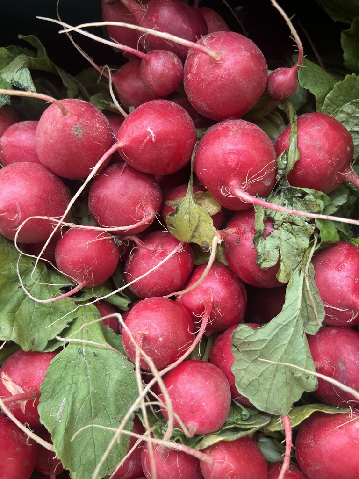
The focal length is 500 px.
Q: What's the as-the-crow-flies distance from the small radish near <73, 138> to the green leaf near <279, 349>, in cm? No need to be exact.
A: 11 centimetres
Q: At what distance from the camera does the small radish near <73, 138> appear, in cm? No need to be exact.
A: 18 centimetres
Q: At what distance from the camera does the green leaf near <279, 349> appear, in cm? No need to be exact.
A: 18 centimetres
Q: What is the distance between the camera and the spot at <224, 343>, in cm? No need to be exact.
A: 20 centimetres
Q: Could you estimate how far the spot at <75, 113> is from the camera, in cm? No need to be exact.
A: 18 centimetres
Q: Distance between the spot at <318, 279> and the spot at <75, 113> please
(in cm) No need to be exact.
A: 11 centimetres
